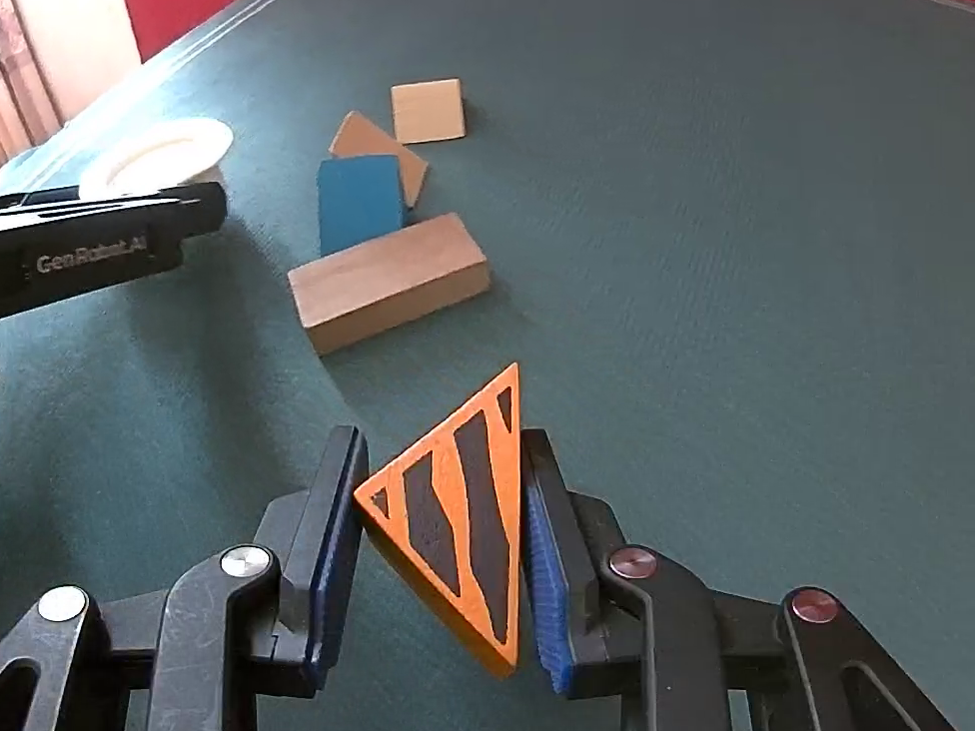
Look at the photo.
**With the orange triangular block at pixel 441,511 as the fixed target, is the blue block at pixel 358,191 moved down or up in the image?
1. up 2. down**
2. down

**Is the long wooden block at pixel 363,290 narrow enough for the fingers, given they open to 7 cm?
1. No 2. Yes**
2. Yes

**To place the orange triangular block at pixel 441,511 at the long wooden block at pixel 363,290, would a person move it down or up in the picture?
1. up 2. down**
1. up

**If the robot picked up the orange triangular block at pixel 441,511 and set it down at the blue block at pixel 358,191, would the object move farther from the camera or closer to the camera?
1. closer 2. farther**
2. farther

